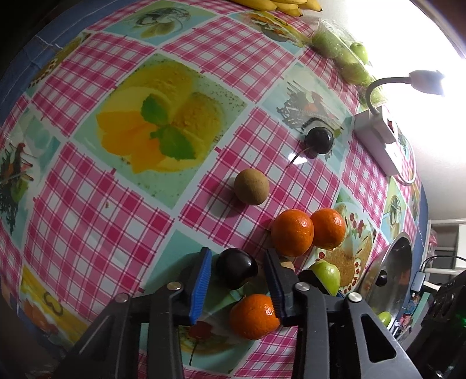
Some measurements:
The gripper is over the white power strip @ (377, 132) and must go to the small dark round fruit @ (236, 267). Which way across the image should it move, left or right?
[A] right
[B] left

[B] left

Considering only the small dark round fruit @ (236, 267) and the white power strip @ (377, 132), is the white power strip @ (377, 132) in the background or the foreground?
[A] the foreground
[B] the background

[B] the background

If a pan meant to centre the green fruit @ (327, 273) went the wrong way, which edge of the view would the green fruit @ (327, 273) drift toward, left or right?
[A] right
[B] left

[A] right

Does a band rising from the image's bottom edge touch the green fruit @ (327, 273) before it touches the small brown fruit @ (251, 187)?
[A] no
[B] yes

[B] yes

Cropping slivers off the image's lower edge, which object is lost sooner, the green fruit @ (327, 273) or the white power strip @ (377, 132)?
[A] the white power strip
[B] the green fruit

[B] the green fruit

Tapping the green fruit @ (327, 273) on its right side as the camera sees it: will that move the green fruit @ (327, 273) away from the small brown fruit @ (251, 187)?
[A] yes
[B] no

[B] no

